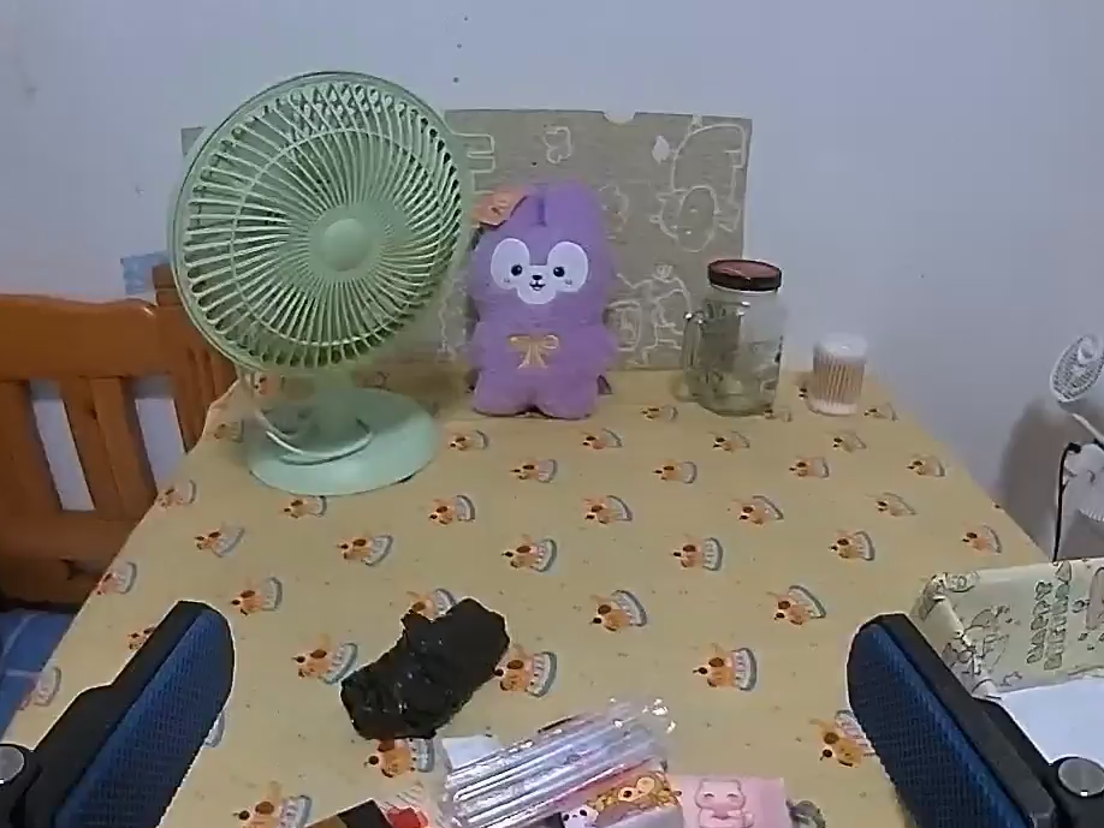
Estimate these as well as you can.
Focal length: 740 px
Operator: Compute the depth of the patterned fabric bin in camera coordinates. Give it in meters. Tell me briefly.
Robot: 0.315 m, roughly.
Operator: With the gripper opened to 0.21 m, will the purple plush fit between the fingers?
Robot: Yes.
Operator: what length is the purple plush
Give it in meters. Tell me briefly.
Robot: Roughly 0.222 m at its longest.
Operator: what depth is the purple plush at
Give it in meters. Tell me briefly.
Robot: Depth: 0.675 m.
